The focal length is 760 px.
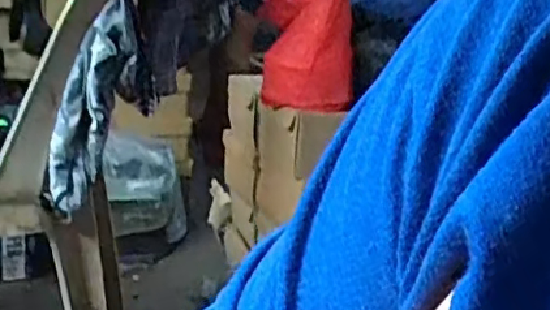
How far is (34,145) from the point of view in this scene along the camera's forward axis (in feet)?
3.23

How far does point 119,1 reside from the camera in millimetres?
968

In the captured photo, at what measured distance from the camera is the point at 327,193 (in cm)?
26.1

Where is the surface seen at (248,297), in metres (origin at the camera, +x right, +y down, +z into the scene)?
(-0.010, 0.055, 0.290)

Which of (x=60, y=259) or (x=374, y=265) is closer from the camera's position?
(x=374, y=265)

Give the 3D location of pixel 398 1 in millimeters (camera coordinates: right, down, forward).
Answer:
(197, -245, 1208)

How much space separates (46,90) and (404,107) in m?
0.83

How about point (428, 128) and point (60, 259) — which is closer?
point (428, 128)

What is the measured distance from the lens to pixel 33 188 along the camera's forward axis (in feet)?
3.39

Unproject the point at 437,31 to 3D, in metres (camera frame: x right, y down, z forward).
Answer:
(0.049, -0.038, 0.229)

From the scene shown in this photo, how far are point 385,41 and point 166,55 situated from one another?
36.2 cm

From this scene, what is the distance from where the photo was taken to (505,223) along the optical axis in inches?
6.40

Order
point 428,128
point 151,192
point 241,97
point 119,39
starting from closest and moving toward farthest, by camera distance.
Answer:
point 428,128, point 119,39, point 241,97, point 151,192

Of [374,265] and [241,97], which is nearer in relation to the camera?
[374,265]

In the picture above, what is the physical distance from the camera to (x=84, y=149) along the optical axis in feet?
3.35

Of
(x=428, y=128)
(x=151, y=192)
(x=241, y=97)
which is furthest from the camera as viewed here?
(x=151, y=192)

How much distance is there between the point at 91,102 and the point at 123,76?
0.08m

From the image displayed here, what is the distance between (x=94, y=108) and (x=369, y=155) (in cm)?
85.3

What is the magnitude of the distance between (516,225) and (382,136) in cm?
7.2

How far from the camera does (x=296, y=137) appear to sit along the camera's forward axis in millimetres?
1120

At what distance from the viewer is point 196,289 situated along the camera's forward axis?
1.70m

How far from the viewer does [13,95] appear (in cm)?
182.5

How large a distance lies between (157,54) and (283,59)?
0.19 m
